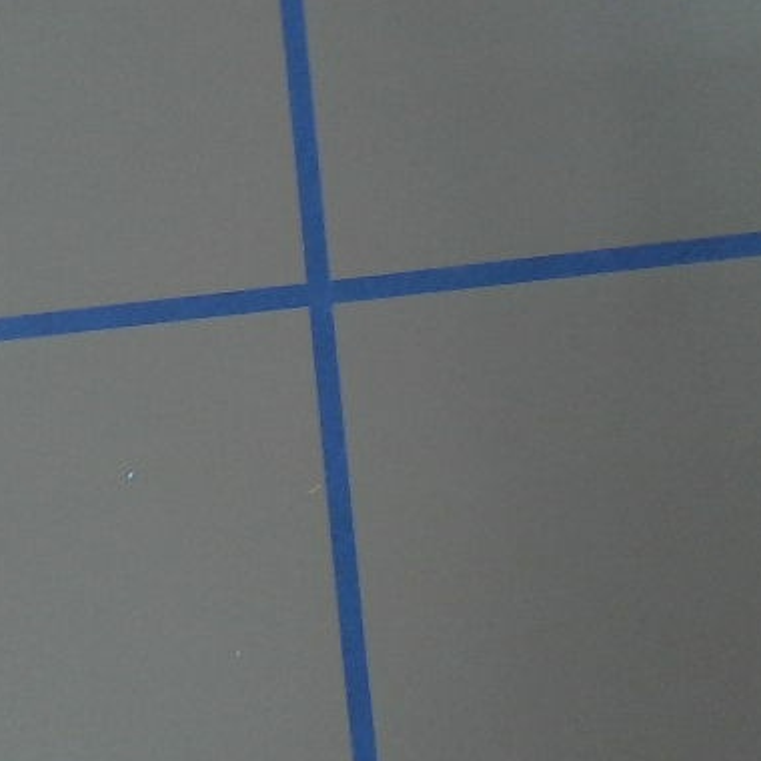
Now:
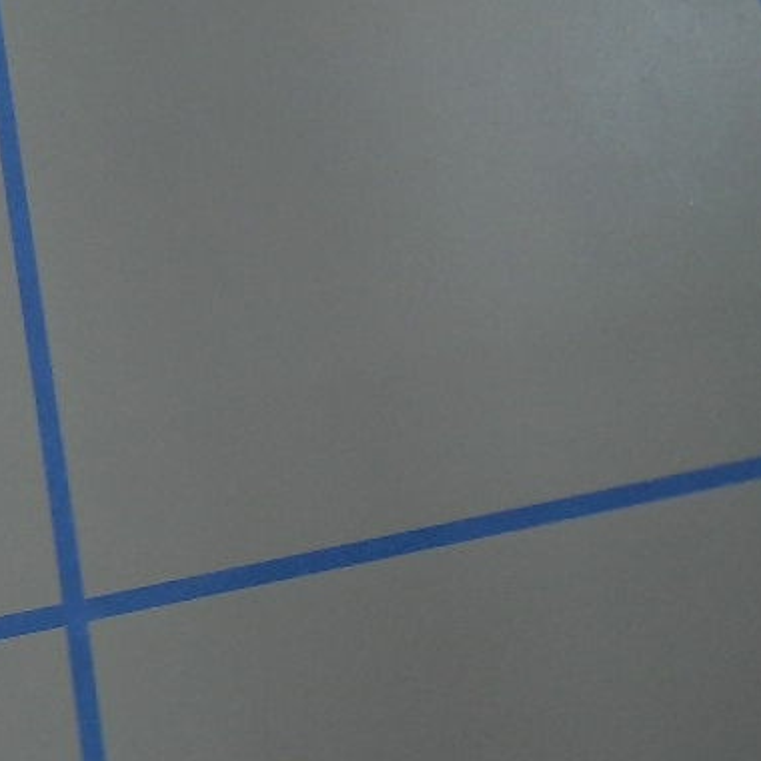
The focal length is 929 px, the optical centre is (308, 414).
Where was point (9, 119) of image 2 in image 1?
out of view
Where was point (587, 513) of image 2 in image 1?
out of view
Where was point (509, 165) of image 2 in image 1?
out of view
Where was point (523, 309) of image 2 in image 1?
out of view
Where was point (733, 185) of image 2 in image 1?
out of view
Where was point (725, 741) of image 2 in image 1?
out of view
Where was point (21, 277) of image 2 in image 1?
out of view
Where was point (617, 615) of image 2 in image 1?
out of view
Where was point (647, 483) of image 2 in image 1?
out of view
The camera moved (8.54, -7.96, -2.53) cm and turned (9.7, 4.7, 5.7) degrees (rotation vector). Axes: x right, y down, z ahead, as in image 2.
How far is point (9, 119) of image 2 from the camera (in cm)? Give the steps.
Same point in image 1: out of view, so can't triangulate
Depth ≈ 46.3 cm
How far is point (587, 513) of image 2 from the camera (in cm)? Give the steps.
Same point in image 1: out of view, so can't triangulate
Depth ≈ 43.1 cm
